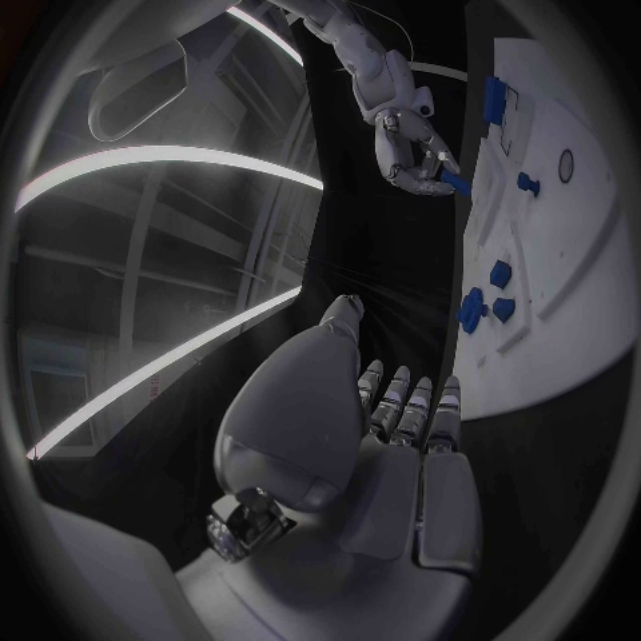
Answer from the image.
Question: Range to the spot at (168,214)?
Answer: 137.1 centimeters.

